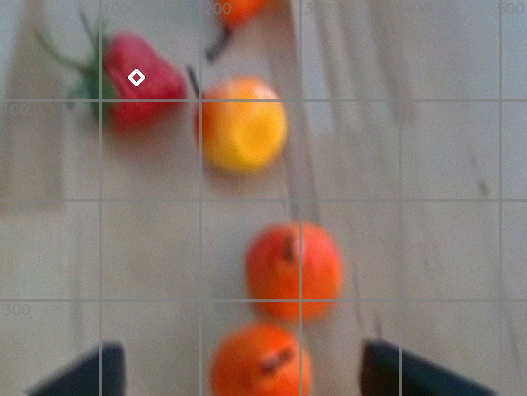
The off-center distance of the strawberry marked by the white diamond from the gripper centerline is 34 mm left.
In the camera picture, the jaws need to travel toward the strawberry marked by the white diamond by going up.
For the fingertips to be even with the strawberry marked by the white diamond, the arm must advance 96 mm.
